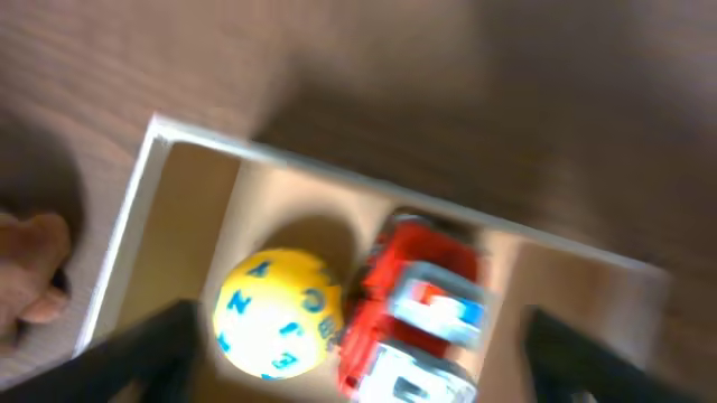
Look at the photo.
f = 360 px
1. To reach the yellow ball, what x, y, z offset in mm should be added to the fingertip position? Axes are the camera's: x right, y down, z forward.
(-38, 23, 81)
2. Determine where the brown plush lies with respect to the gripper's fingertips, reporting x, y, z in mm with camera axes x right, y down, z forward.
(-185, -13, 115)
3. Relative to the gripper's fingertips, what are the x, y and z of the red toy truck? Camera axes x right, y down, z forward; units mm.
(29, 16, 73)
